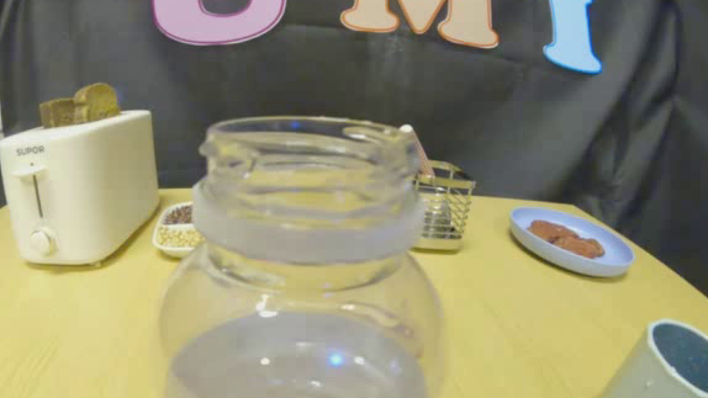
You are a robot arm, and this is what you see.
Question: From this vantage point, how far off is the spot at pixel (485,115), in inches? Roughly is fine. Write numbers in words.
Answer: thirty-two inches

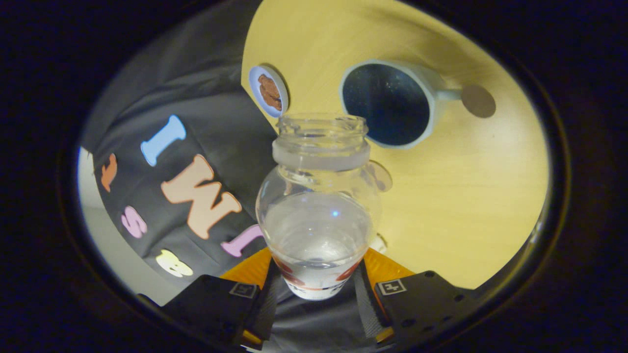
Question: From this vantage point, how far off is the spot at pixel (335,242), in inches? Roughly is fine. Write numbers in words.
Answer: three inches

